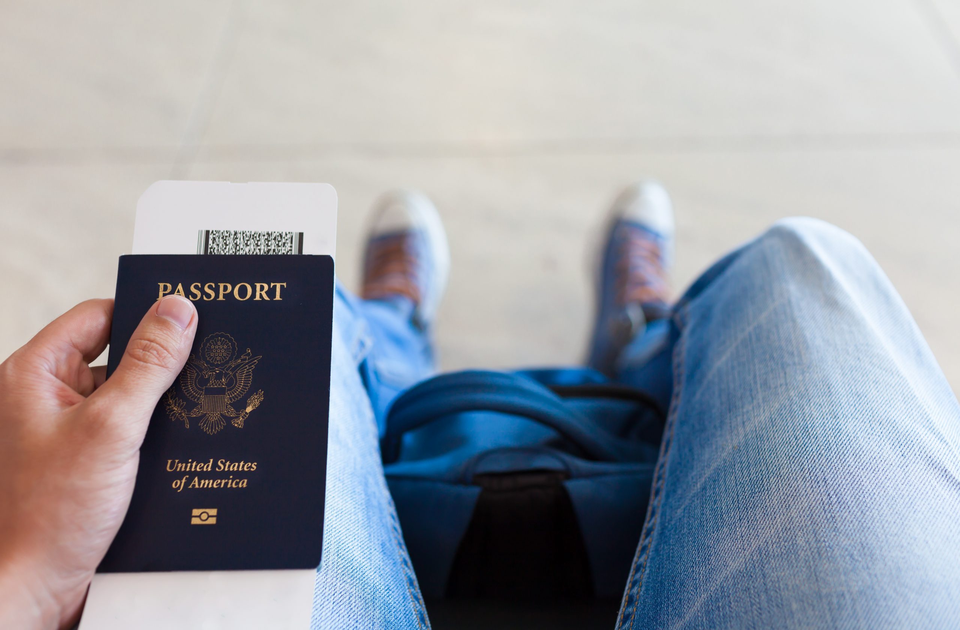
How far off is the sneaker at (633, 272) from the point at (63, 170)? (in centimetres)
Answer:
66.9 centimetres.
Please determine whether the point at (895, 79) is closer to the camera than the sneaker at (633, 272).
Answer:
No.
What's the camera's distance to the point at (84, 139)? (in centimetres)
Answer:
84.7 centimetres.
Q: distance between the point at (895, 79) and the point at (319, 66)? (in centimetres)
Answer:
71.9 centimetres.
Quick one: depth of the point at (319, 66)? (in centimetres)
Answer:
89.1 centimetres.
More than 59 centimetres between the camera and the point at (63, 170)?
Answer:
Yes.
